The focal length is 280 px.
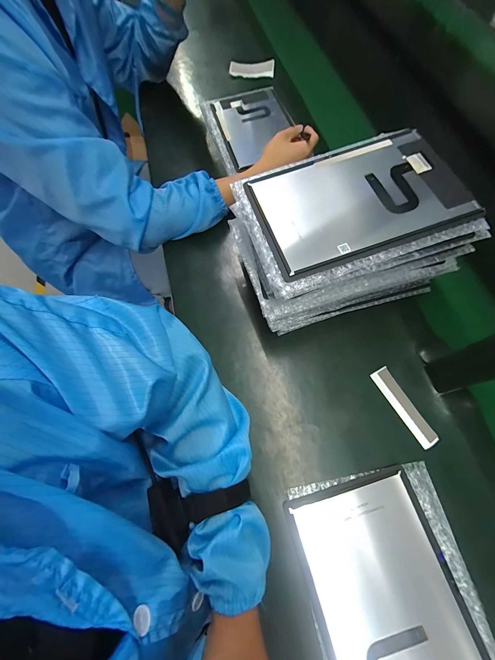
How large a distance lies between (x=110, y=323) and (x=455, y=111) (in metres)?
1.53

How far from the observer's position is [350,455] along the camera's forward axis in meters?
0.37

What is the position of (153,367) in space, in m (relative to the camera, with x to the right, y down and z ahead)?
(-0.082, 0.033, 0.245)

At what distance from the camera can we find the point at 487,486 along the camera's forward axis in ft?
1.16

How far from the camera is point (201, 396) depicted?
0.955 ft

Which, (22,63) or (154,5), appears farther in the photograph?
(154,5)

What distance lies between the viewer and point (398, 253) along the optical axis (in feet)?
1.04

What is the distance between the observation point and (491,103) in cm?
100.6

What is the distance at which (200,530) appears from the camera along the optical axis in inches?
11.00

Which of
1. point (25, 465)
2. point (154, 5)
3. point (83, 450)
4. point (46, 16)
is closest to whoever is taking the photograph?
point (25, 465)

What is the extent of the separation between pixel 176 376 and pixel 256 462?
181 millimetres

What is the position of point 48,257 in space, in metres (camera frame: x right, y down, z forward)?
(-0.405, -0.149, 0.570)

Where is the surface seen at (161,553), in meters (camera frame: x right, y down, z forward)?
(-0.081, 0.210, 0.263)

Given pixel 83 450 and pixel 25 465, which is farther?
pixel 83 450

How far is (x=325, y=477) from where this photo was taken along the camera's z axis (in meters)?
0.36

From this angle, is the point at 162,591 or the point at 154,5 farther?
the point at 154,5

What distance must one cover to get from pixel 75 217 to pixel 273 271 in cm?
33.6

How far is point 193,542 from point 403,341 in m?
0.38

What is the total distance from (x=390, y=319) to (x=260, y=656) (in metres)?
0.41

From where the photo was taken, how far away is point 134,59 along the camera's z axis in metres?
0.48

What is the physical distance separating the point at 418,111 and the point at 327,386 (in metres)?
1.43

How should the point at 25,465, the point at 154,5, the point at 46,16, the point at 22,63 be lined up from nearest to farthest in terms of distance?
the point at 25,465 < the point at 22,63 < the point at 46,16 < the point at 154,5

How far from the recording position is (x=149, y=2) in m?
0.40
